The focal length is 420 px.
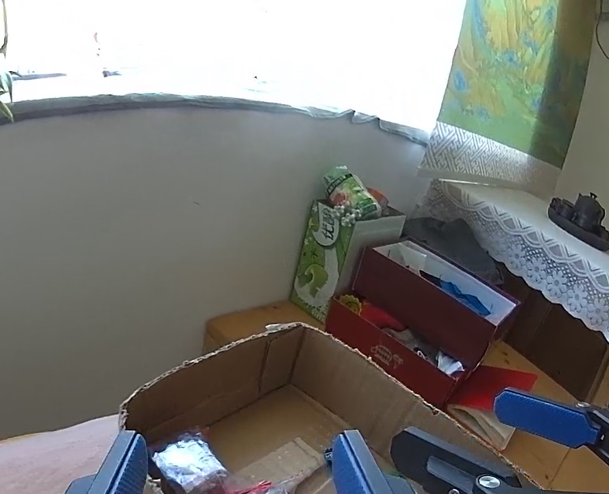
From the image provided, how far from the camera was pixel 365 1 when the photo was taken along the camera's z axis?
3.747ft

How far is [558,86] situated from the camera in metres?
1.49

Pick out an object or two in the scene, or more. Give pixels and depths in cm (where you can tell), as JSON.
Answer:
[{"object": "dark clear packet", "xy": [190, 471]}, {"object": "pink cloth", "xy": [42, 492], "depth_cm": 18.7}]

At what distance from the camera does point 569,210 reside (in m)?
1.09

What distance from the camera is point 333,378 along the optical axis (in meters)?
0.31

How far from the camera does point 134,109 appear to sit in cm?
54.7

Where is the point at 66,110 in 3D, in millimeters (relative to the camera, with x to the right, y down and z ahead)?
(-302, -198, 478)

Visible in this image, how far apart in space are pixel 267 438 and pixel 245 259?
557 millimetres

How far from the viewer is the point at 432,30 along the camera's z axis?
0.96m

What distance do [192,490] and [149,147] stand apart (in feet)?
1.70

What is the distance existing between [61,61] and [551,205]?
59.27 inches

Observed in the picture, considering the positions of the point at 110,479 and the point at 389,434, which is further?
the point at 389,434

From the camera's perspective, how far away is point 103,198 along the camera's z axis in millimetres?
565

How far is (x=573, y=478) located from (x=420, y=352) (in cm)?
42.7

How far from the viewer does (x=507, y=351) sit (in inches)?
39.08

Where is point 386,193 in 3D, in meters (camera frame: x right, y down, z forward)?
(0.202, -0.135, 1.029)

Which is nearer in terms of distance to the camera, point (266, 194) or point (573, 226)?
point (266, 194)

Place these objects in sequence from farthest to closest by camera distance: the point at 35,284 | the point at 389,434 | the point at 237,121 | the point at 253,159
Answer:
the point at 253,159 → the point at 237,121 → the point at 35,284 → the point at 389,434
